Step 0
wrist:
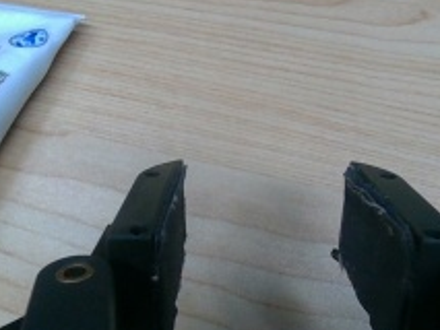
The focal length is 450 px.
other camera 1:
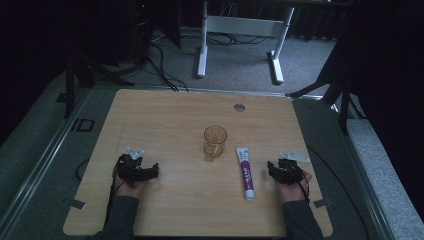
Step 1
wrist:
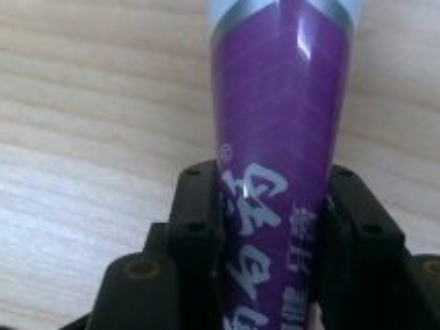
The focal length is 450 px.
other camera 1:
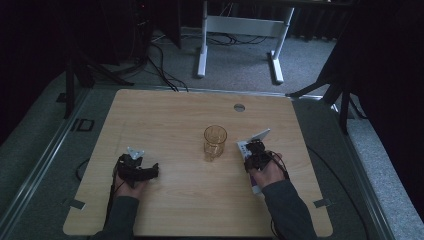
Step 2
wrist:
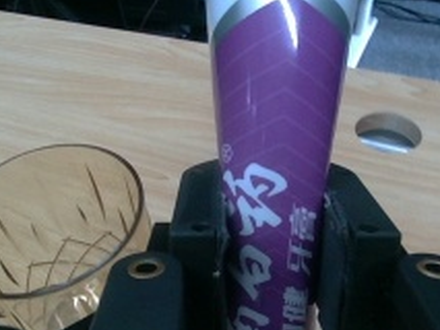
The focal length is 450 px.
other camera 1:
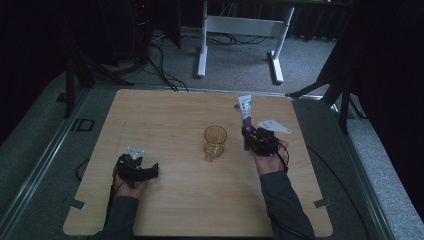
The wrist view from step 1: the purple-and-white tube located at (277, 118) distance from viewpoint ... 0.08 m.
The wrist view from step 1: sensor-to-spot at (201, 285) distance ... 0.08 m.
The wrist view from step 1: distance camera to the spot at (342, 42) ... 0.08 m.
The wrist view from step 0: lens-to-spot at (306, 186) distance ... 0.14 m.
